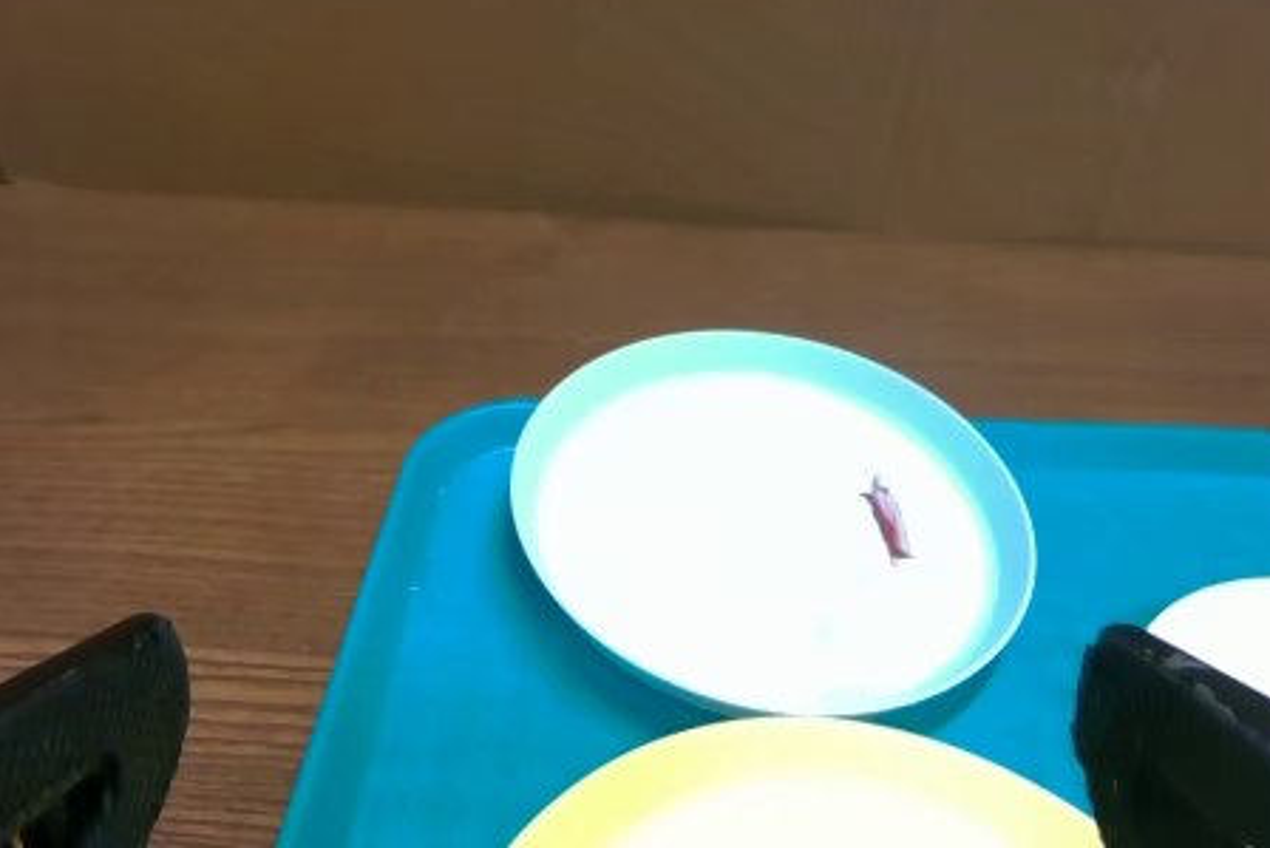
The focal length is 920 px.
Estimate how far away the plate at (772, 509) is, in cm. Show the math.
Actual size ≈ 18.1 cm
Edge pixels: (517, 523), (1030, 523)
Apparent size = 1030 − 517 = 513 px
Distance = focal length × actual size ÷ apparent size = 920 × 18.1 ÷ 513 = 32.5 cm
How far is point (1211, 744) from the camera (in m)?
0.07
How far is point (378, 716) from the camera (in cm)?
27.4
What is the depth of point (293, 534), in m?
0.34
